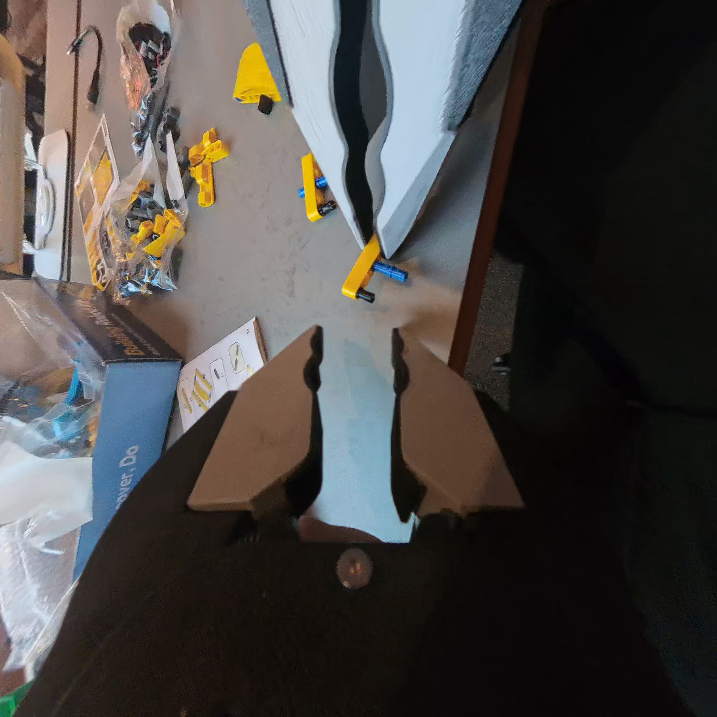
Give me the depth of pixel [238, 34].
Approximately 22.1 centimetres
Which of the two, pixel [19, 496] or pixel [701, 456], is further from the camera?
Pixel [19, 496]
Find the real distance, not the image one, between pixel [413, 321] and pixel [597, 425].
Approximately 17.8 centimetres
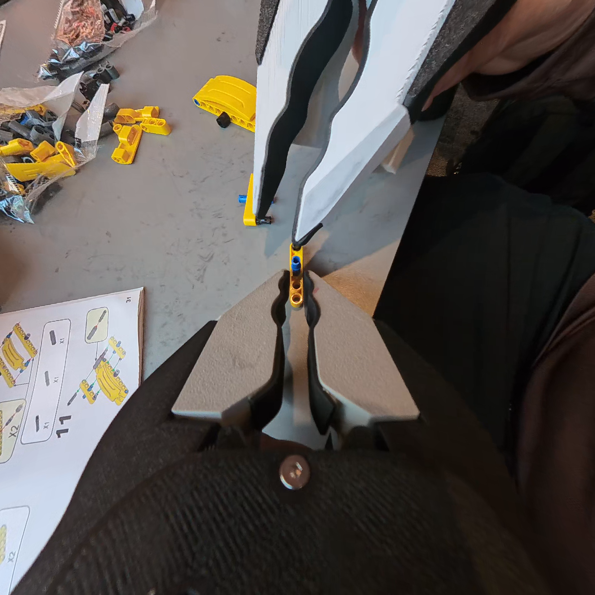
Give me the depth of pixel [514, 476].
Approximately 19.1 centimetres
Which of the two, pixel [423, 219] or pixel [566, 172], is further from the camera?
Pixel [566, 172]
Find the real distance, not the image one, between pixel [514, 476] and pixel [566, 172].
Approximately 63.2 centimetres
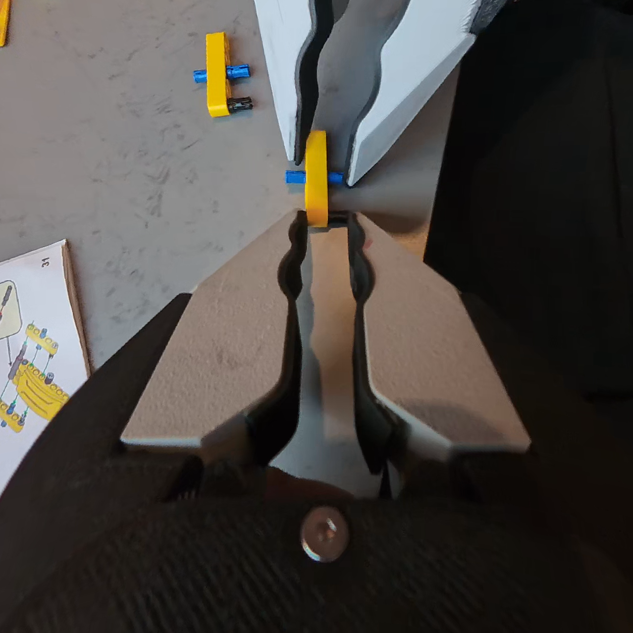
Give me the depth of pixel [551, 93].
Approximately 21.7 centimetres
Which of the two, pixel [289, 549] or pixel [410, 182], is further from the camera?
Pixel [410, 182]
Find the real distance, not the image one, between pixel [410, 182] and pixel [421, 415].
Approximately 10.7 centimetres
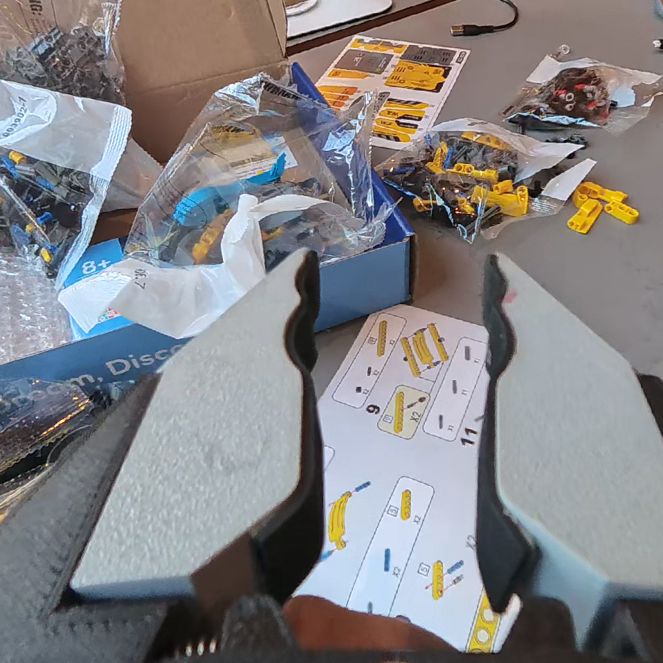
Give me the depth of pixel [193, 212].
Approximately 29.4 centimetres
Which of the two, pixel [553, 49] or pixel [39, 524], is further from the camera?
Pixel [553, 49]
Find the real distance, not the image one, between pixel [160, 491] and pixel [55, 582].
Approximately 1.4 centimetres
